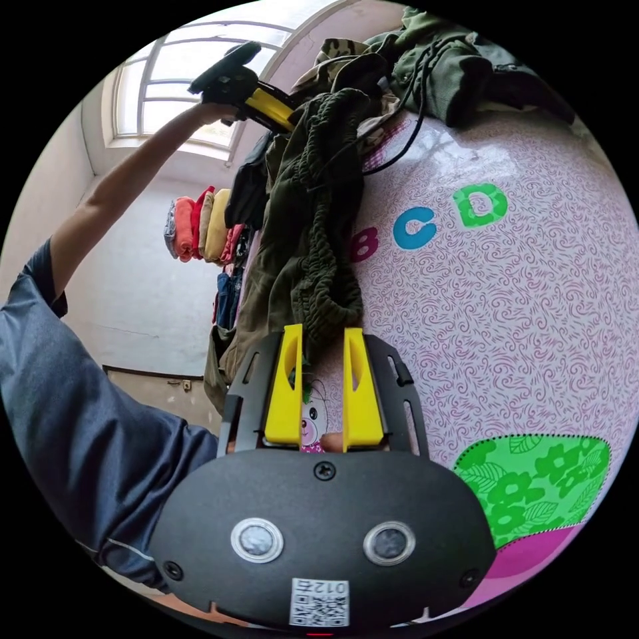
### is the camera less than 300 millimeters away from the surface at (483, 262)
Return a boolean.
true

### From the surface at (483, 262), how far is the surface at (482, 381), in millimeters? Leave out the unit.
100

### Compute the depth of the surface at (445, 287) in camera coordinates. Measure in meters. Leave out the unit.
0.15

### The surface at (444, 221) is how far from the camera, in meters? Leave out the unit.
0.15

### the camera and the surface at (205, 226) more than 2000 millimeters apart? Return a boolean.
false

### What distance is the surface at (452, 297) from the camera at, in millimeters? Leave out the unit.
143

